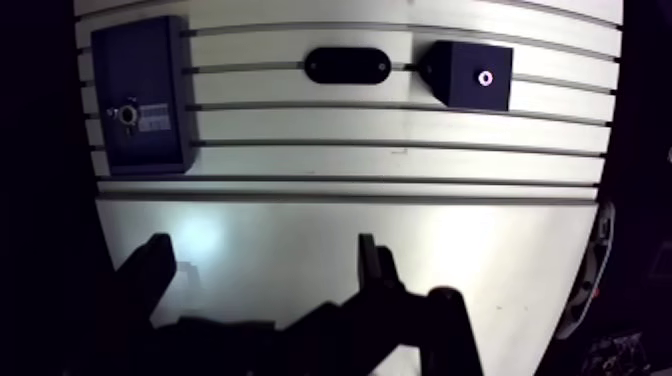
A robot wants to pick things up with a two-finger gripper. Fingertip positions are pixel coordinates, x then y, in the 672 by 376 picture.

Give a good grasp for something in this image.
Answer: [[346, 91], [347, 38]]

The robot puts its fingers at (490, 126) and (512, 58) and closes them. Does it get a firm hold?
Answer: No

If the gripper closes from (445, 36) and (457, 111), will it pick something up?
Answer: Yes

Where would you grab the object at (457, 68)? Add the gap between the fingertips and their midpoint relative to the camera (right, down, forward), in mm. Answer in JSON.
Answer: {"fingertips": [[460, 111], [478, 38]], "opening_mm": 90, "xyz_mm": [158, -142, 404]}

